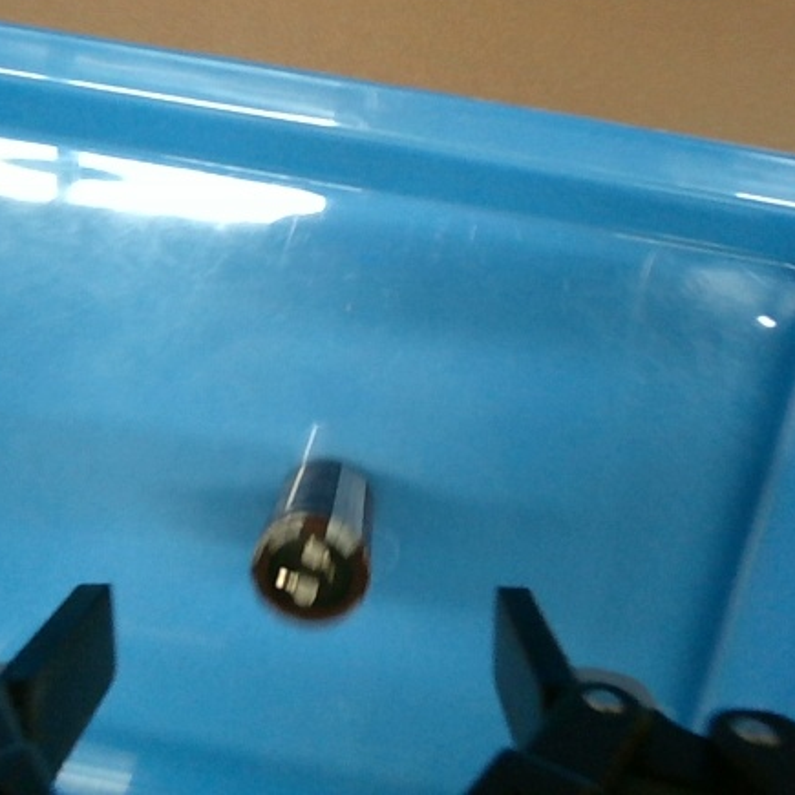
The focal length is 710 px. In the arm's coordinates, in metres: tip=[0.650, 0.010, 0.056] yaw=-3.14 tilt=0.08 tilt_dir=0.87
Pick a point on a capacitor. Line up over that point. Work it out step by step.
Capacitor: at (311, 561)
Spot straight below the gripper: (306, 615)
Error right in the image: about 0.001 m
Error up in the image: about 0.014 m
Image right, in the arm's axes = (cos(yaw), sin(yaw)) = (cos(-3.14), sin(-3.14)) = (-1.000, -0.002)
Image up, in the arm's axes = (-sin(yaw), cos(yaw)) = (0.002, -1.000)
Move = error right * image right + error up * image up = 0.001 * (-1.000, -0.002) + 0.014 * (0.002, -1.000) = (-0.001, -0.014) m
Target = tip + move = (0.650, 0.010) + (-0.001, -0.014) = (0.649, -0.004) m
Distance to move = sqrt((-0.001)^2 + (-0.014)^2) = 0.014 m
Lined up before the move (within 0.02 m)? 0.014 < 0.02, so yes
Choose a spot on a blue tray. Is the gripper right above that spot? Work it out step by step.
Blue tray: at (79, 282)
Spot straight below the gripper: (306, 615)
Error right in the image: about -0.072 m
Error up in the image: about 0.080 m
Image right, in the arm's axes = (cos(yaw), sin(yaw)) = (cos(-3.14), sin(-3.14)) = (-1.000, -0.002)
Image up, in the arm's axes = (-sin(yaw), cos(yaw)) = (0.002, -1.000)
Move = error right * image right + error up * image up = -0.072 * (-1.000, -0.002) + 0.080 * (0.002, -1.000) = (0.072, -0.080) m
Target = tip + move = (0.650, 0.010) + (0.072, -0.080) = (0.722, -0.070) m
Distance to move = sqrt(0.072^2 + (-0.080)^2) = 0.108 m
Lined up (within 0.02 m)? 0.108 >= 0.02, so no
